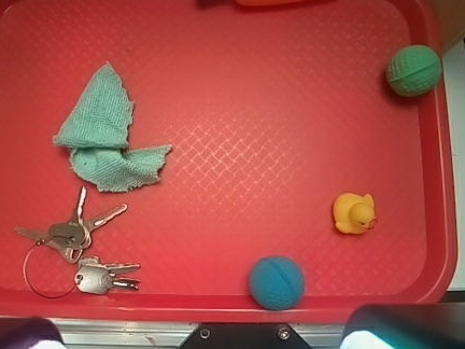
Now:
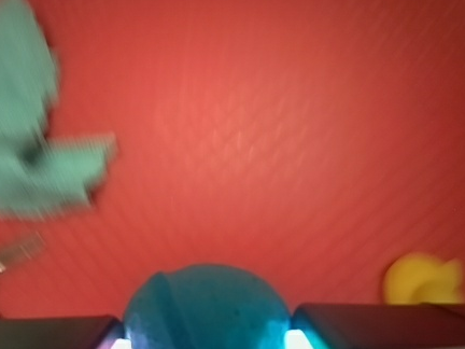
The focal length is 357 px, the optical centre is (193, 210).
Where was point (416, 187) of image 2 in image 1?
[344, 161]
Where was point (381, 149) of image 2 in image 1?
[321, 141]
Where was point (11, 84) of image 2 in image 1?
[108, 119]
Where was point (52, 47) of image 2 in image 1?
[129, 98]
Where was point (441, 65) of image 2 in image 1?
[351, 91]
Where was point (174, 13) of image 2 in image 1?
[198, 75]
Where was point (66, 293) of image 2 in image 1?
[145, 239]
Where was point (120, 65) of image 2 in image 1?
[169, 105]
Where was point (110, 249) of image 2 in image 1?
[170, 210]
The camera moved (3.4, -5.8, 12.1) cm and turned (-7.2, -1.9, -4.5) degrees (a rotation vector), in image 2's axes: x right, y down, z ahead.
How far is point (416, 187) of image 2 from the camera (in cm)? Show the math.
Match in image 1: (344, 161)
Lens distortion: too large to triangulate
Estimated depth ~ 17.3 cm
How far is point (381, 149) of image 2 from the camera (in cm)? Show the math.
Match in image 1: (321, 141)
Lens distortion: small
With the camera's turn undone = (321, 141) rotated by (7.2, 1.9, 4.5) degrees = (346, 103)
Shift in y = 103 - 149 = -46 px
Pixels from centre = 103 - 210 = -107 px
Depth = (focal length * move down - pixels from centre * move ahead) / shift = (357 * (-5.8) - (-107) * 12.1) / (-46) = (-2070.6 - (-1294.7)) / (-46) = -775.9 / (-46) = 16.9 cm
